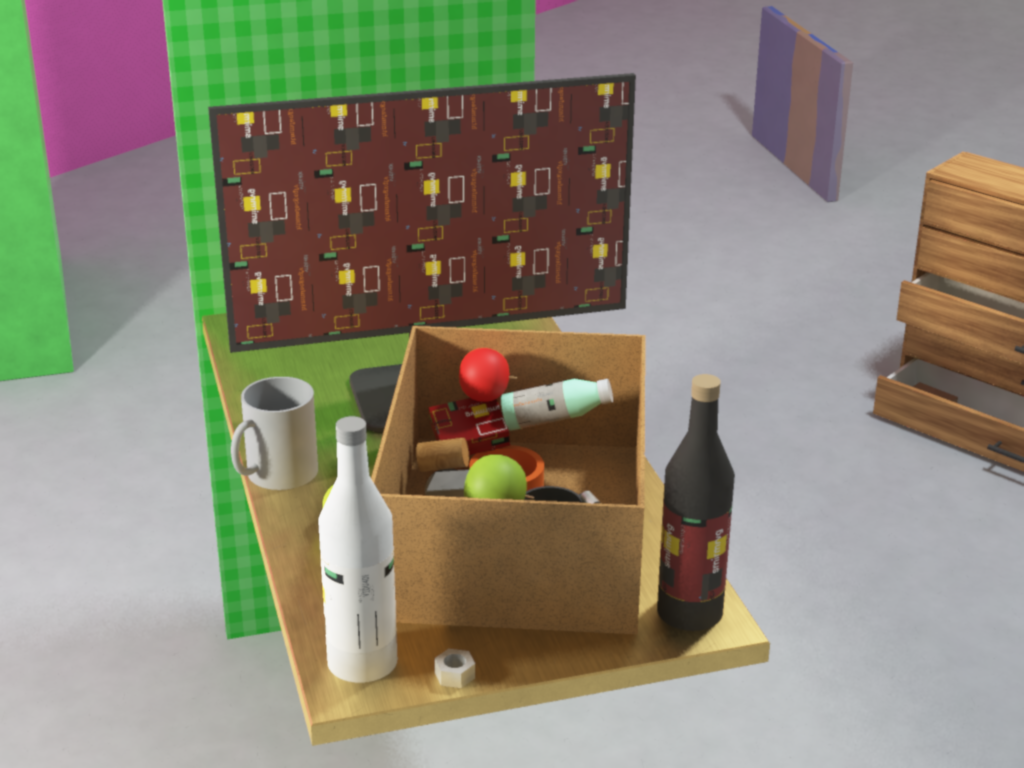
What's the distance from my viewpoint to the bottle near (357, 566) in m? Leave out the unit.
=> 1.71
How far is the bottle near (357, 566) from the box near (471, 424) in m? Leave out the unit.
=> 0.42
How far does the camera sit from the box near (471, 424) in m? Leave out the unit.
=> 2.10
I need to know which of point (335, 178) and point (323, 547) is farther from the camera.
=> point (335, 178)
Is point (489, 90) nearer to the camera than point (995, 676), or the other way round?
=> point (489, 90)
Can you measure point (323, 547) to point (461, 447) in m? Leave out the unit.
=> 0.35
I'd like the distance from the camera to point (282, 184). (Unit: m) Leave out the unit.
=> 2.12
depth from camera for point (461, 447)
(Unit: m) Leave out the unit.
=> 2.03
